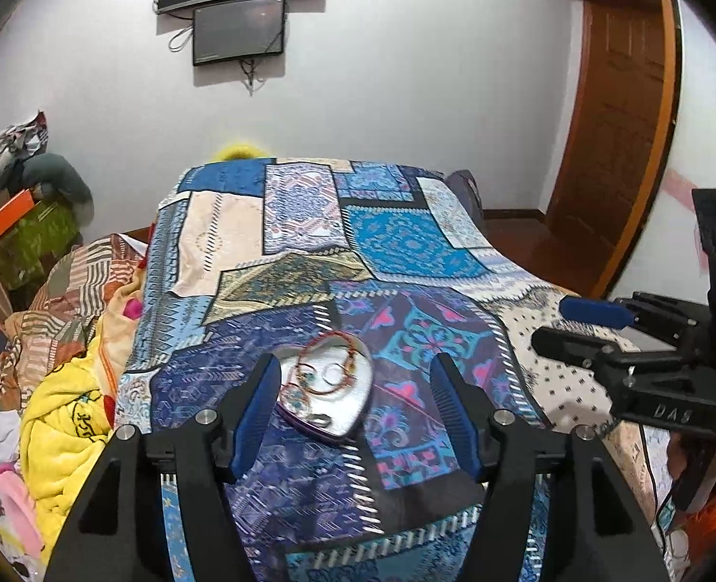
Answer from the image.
Looking at this photo, what's the depth of point (528, 365)? [cm] Leave out the unit.
Answer: 31.2
Give the depth of point (480, 383) relative to the camera. [cm] Leave out the unit.
Answer: 28.9
At which pixel can you see the patchwork bedspread, and how far away, in cm? Don't guess: give N/A if it isn't shown.
Answer: (403, 243), 60.6 centimeters
